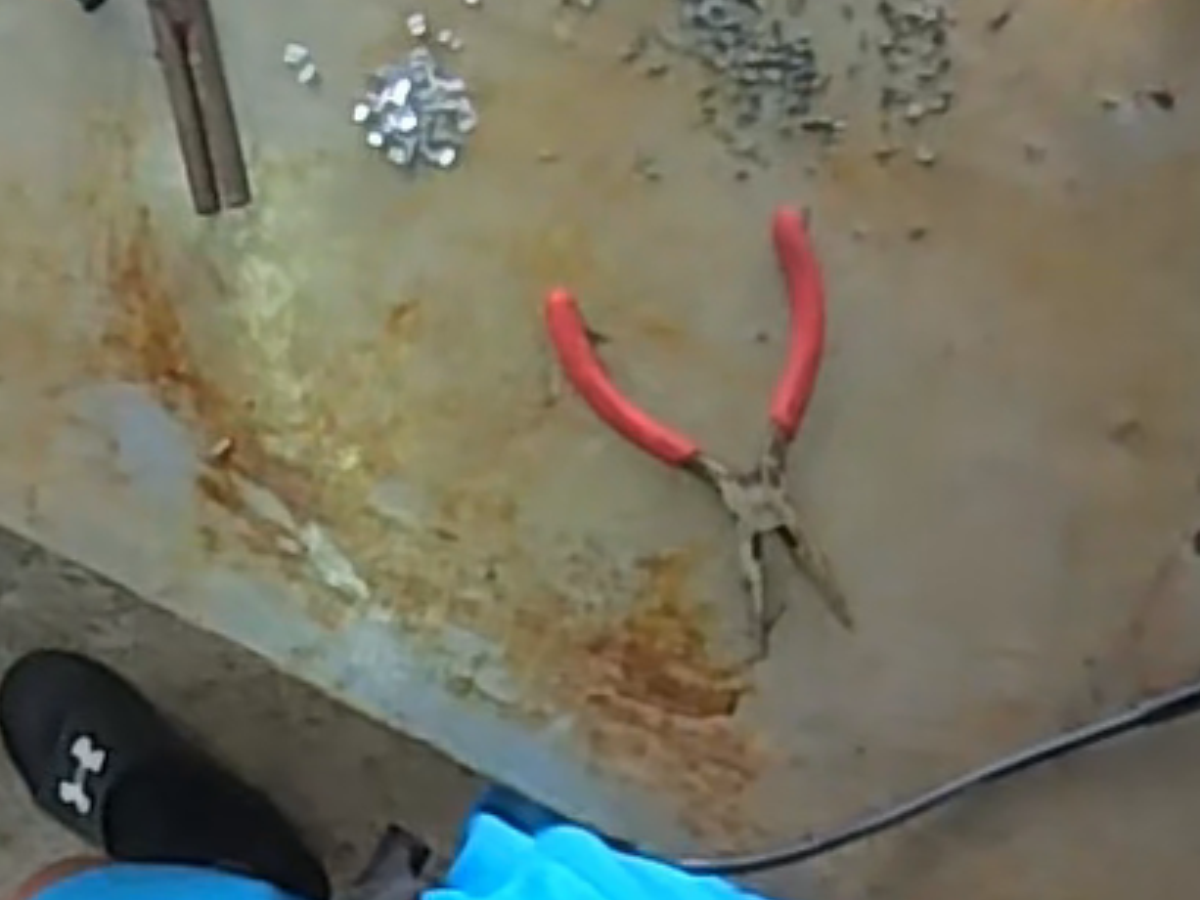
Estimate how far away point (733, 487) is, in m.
0.61
